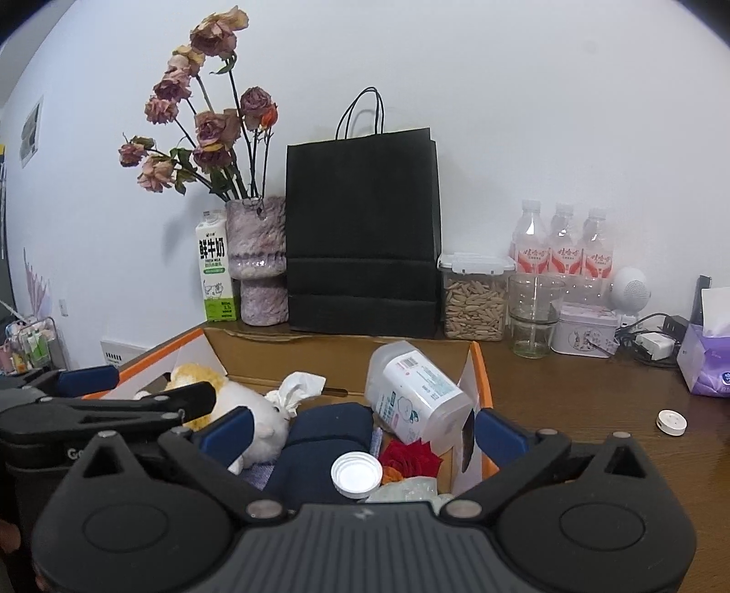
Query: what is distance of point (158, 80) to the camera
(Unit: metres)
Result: 0.633 metres
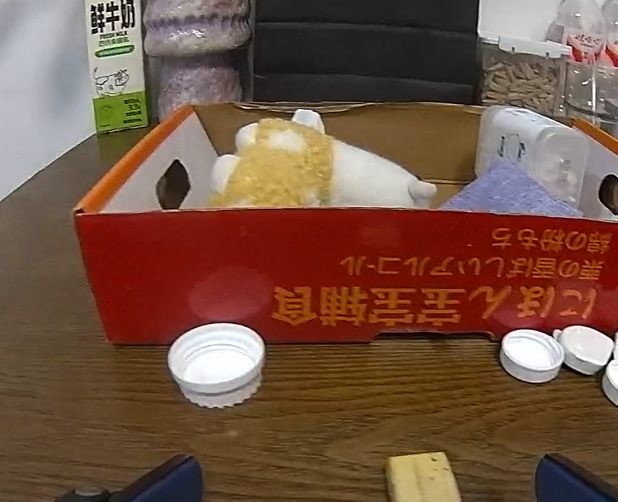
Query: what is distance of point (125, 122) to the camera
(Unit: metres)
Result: 0.655 metres
